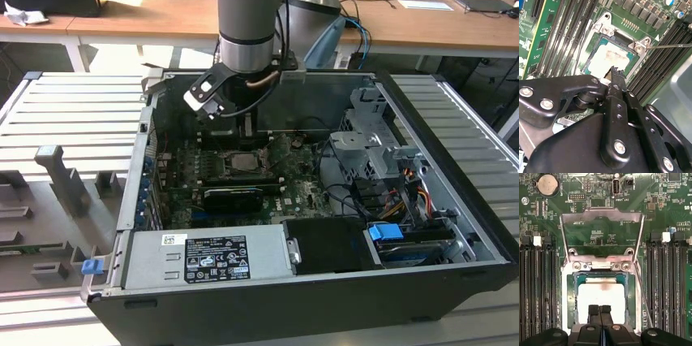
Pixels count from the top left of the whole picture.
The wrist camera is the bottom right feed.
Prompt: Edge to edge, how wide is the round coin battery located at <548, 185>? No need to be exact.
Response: 2 centimeters

